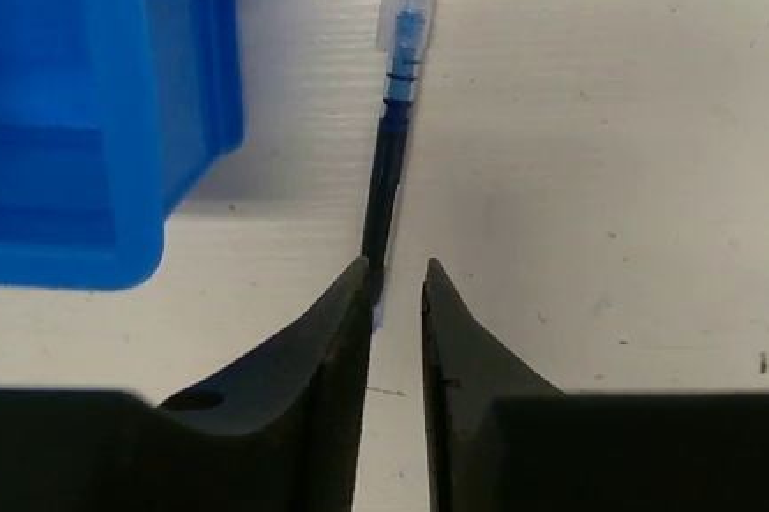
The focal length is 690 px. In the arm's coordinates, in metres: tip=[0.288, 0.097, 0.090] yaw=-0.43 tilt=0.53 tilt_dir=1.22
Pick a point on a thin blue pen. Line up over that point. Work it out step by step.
Thin blue pen: at (387, 145)
Going straight down, the gripper lands at: (417, 163)
Offset right in the picture: about -0.010 m
Offset up in the picture: about 0.007 m
Picture right, in the arm's axes = (cos(yaw), sin(yaw)) = (cos(-0.43), sin(-0.43)) = (0.909, -0.417)
Picture up, in the arm's axes = (-sin(yaw), cos(yaw)) = (0.417, 0.909)
Move = offset right * picture right + offset up * picture up = -0.010 * (0.909, -0.417) + 0.007 * (0.417, 0.909) = (-0.006, 0.011) m
Goal = tip + move = (0.288, 0.097) + (-0.006, 0.011) = (0.282, 0.108) m
Length of the move = sqrt((-0.006)^2 + 0.011^2) = 0.013 m
Lined up already (within 0.02 m)? 0.013 < 0.02, so yes
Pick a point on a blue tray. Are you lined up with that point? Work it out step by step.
Blue tray: at (126, 30)
Going straight down, the gripper lands at: (417, 163)
Offset right in the picture: about -0.049 m
Offset up in the picture: about 0.052 m
Picture right, in the arm's axes = (cos(yaw), sin(yaw)) = (cos(-0.43), sin(-0.43)) = (0.909, -0.417)
Picture up, in the arm's axes = (-sin(yaw), cos(yaw)) = (0.417, 0.909)
Move = offset right * picture right + offset up * picture up = -0.049 * (0.909, -0.417) + 0.052 * (0.417, 0.909) = (-0.023, 0.068) m
Goal = tip + move = (0.288, 0.097) + (-0.023, 0.068) = (0.265, 0.165) m
Length of the move = sqrt((-0.023)^2 + 0.068^2) = 0.072 m
Lined up (within 0.02 m)? 0.072 >= 0.02, so no
